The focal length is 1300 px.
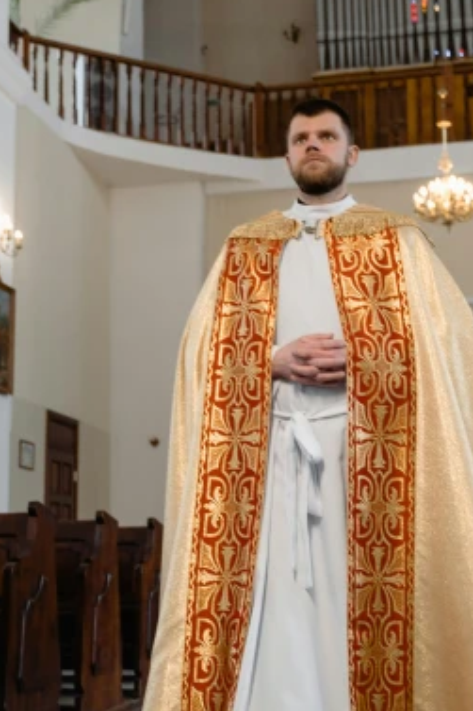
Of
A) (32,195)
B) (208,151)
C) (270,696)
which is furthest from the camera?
(208,151)

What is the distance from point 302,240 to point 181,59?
1359cm

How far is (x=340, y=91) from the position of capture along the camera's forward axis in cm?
1384

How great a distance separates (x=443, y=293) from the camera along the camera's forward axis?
3.09m

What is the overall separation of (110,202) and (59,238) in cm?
179

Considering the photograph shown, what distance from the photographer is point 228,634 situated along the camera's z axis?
9.36ft

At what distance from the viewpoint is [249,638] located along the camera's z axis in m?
2.77

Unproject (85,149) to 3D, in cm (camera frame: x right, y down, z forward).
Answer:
(-143, -195, 1227)

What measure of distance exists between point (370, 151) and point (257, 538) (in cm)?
1078

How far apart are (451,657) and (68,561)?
13.5 feet

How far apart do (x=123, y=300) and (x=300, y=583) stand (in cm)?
1056

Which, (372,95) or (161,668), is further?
(372,95)

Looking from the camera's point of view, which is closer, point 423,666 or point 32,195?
point 423,666

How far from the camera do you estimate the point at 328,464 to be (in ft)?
9.68

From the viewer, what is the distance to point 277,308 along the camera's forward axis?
10.4 feet

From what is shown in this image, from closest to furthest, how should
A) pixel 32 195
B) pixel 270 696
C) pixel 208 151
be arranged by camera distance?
pixel 270 696 → pixel 32 195 → pixel 208 151

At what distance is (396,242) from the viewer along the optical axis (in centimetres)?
311

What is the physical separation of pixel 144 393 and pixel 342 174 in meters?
9.92

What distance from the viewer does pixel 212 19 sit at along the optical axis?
16786 mm

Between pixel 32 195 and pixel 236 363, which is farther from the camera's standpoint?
pixel 32 195

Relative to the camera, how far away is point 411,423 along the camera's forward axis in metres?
2.96

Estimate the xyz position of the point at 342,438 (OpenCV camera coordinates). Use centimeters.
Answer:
(24, 19, 298)

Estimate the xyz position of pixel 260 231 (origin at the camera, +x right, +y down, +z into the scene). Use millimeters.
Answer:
(60, -306, 3184)
